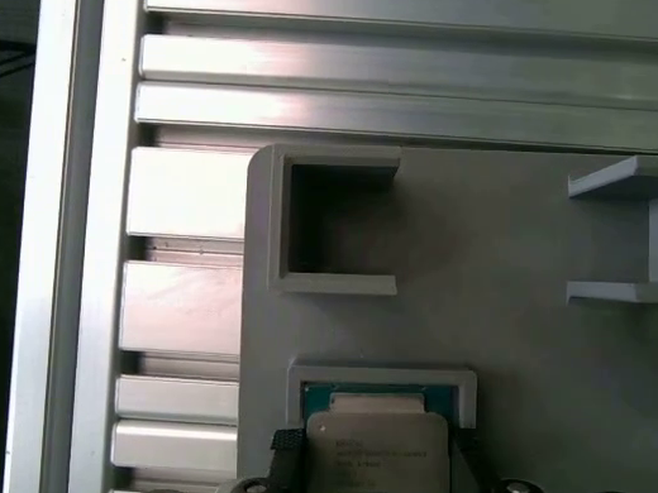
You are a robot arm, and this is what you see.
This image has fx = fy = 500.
What's the distance to the cpu at (373, 462) from the camera position? In millimetres, please. -> Around 145 millimeters.
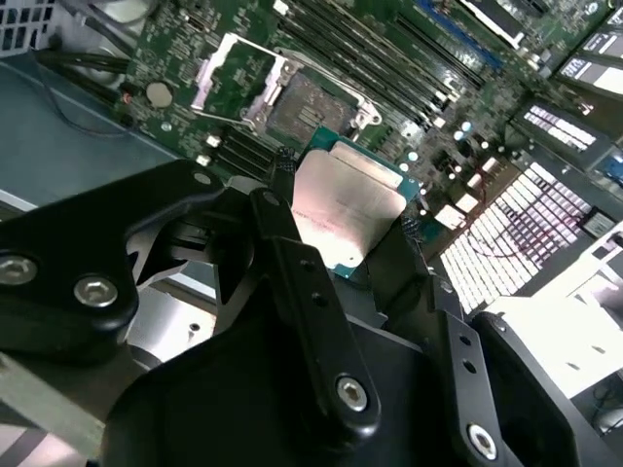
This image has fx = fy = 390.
What's the distance to the cpu at (343, 208) from the camera position? In millimetres, please. -> Around 144 millimeters.
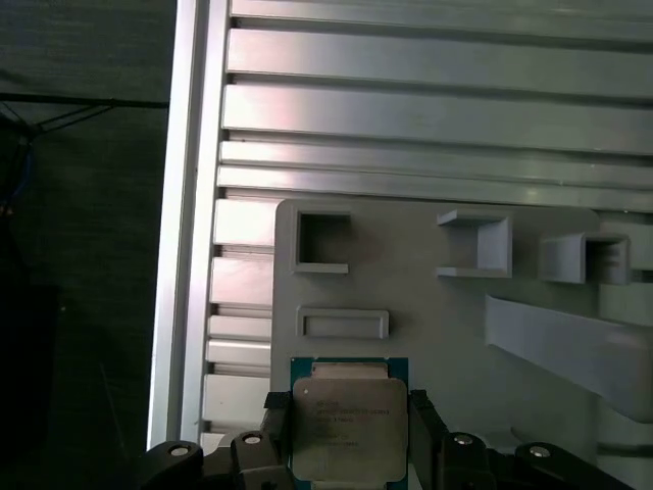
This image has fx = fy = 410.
What's the distance to the slatted aluminium table at (408, 112) from the camera position? In millimetres, please. -> Around 278 millimeters.
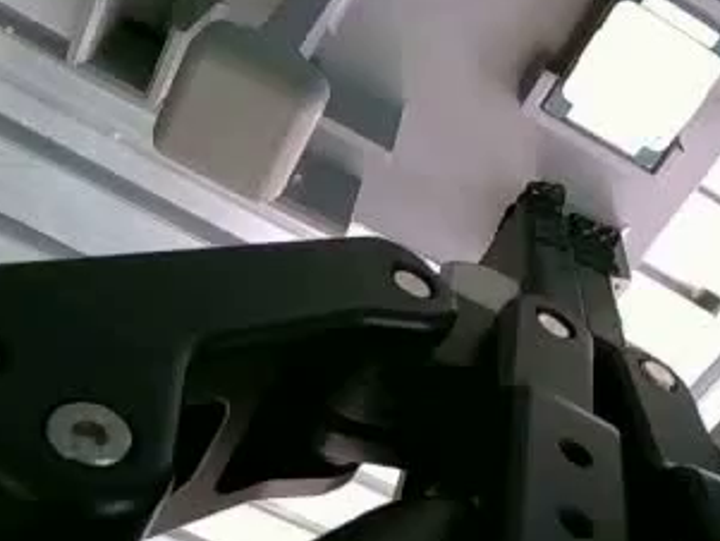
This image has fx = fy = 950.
What's the distance to the cpu at (644, 77) from the camera position? In millimetres, please. -> Around 309 millimeters.
